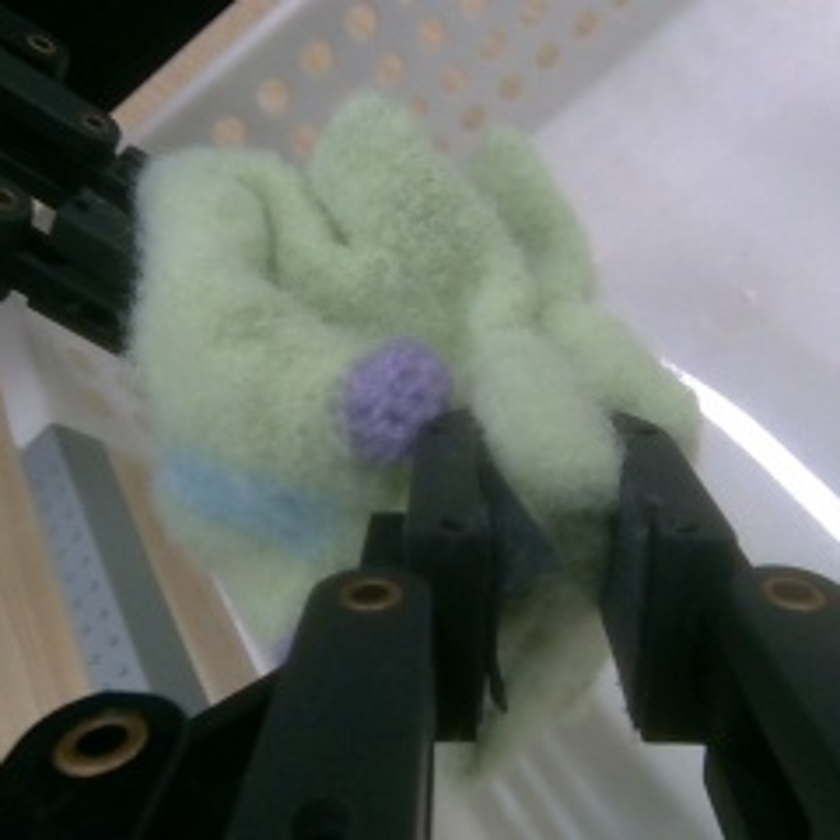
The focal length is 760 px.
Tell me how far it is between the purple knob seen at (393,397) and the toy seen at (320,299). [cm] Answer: 2.3 centimeters
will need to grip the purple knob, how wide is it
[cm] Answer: 1.6 centimeters
